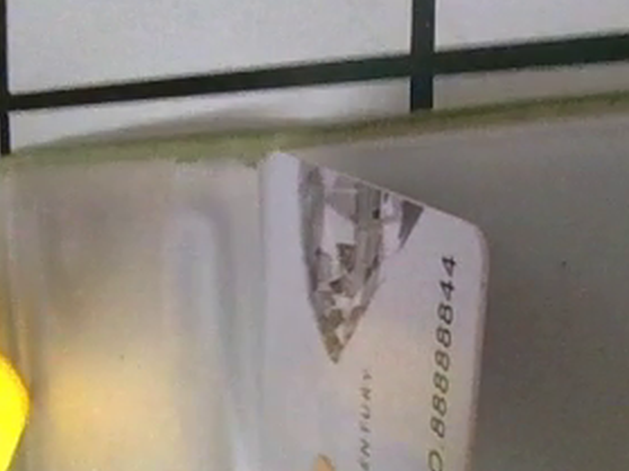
What's the 3D distance pixel column 411, row 271 to pixel column 199, row 330 in m? Format: JSON

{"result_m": 0.061}

Would you say pixel column 533, row 253 is behind pixel column 422, row 278, depth-wise, from the camera's view? Format: JSON

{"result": true}

Tell me the distance between the camera and pixel column 111, row 82. I need it in m. Format: JSON

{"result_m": 0.172}

What's the distance to pixel column 411, row 271 from the camera position in m? Format: JSON

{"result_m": 0.095}

How far away from the viewer does pixel column 131, row 431 sit in m? Format: JSON

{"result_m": 0.157}

Could you tell me how far apart pixel column 341, row 127 and pixel column 533, row 253 really are in m? Format: JSON

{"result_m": 0.039}

What's the distance from my viewpoint to pixel column 341, row 127 in m? Format: JSON

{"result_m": 0.139}

